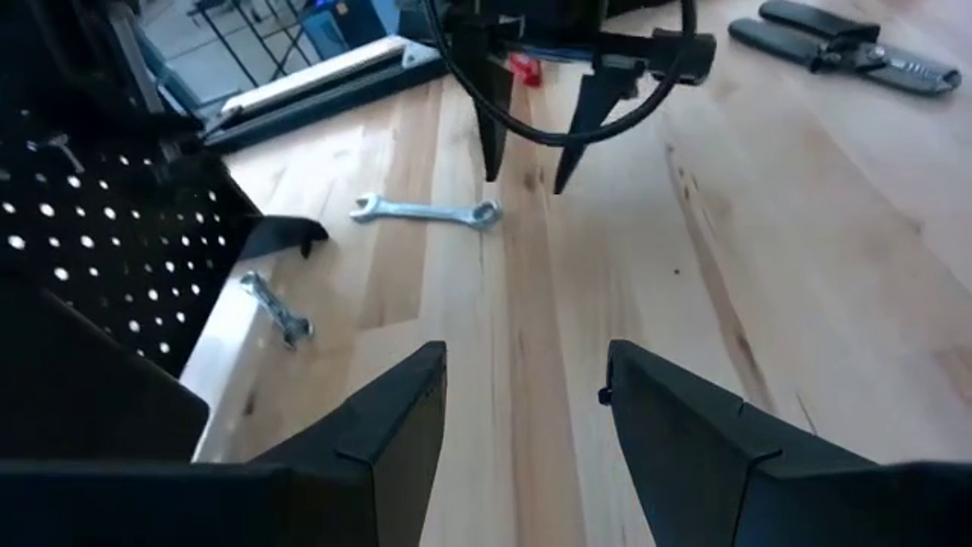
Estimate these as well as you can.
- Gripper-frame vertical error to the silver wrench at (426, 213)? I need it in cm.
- Down by 2.6 centimeters
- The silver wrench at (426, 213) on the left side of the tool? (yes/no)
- Yes
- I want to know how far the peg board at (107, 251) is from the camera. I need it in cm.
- 29.0 centimeters
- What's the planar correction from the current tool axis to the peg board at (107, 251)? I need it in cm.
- Left by 23.8 centimeters; down by 2.9 centimeters
